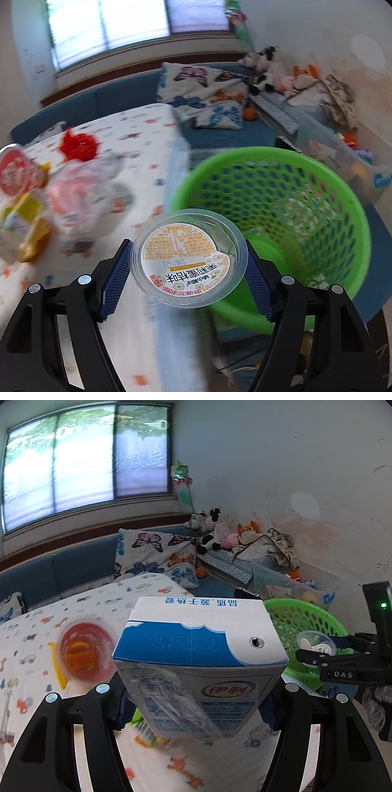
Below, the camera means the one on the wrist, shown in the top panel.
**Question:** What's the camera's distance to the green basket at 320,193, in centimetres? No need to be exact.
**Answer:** The green basket at 320,193 sits about 26 cm away.

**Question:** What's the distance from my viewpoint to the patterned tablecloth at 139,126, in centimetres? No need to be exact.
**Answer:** 43 cm from the camera.

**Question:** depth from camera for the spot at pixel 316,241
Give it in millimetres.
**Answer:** I'd estimate 284 mm.

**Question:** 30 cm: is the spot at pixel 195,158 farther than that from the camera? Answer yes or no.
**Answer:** yes

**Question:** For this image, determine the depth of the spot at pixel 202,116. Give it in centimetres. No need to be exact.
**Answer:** Its depth is about 102 cm.

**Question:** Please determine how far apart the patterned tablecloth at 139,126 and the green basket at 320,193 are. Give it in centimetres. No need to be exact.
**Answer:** My estimate is 42 cm.

